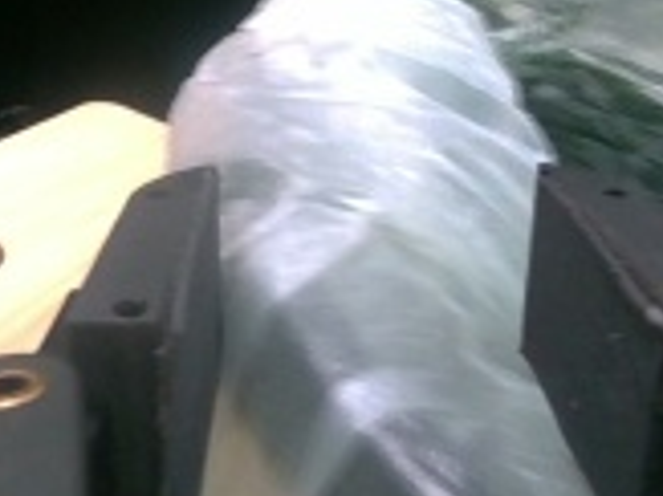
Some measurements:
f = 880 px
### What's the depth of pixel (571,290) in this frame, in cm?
approx. 9.3 centimeters

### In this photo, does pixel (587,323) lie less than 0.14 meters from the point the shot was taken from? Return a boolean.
true

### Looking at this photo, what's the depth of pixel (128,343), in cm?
approx. 7.2 centimeters

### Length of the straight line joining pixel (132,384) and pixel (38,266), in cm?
approx. 49.0 centimeters

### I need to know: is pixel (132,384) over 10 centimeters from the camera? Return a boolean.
false

